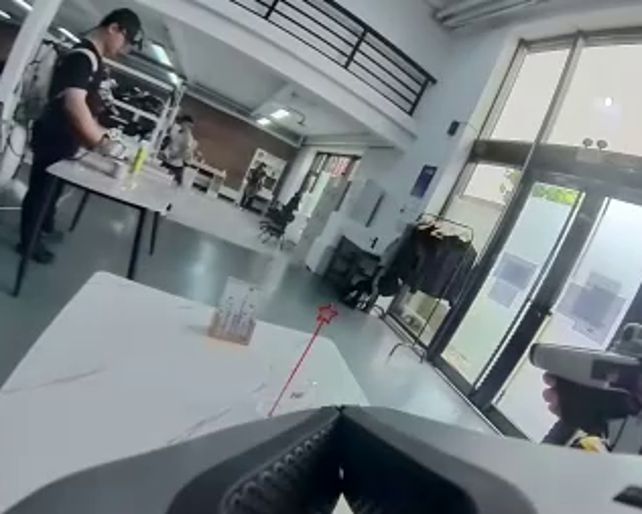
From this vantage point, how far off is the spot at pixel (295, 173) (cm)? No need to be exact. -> Roughly 660 cm.
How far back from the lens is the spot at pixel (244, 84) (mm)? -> It's roughly 5411 mm from the lens.
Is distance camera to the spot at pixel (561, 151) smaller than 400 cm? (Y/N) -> Y
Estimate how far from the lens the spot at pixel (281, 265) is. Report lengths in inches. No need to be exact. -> Somewhere near 178 in.
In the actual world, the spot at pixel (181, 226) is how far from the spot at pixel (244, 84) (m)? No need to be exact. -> Around 3.26 m.
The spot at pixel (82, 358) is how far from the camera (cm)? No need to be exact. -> About 43 cm.
